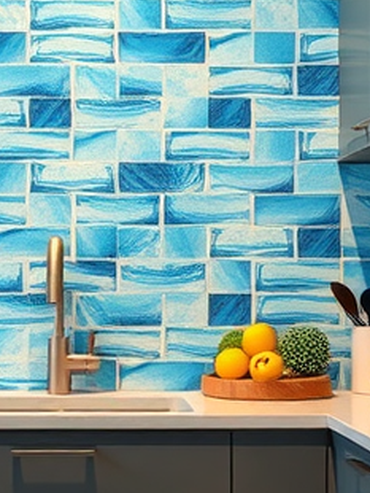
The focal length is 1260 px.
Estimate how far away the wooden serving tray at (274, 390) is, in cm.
269.5
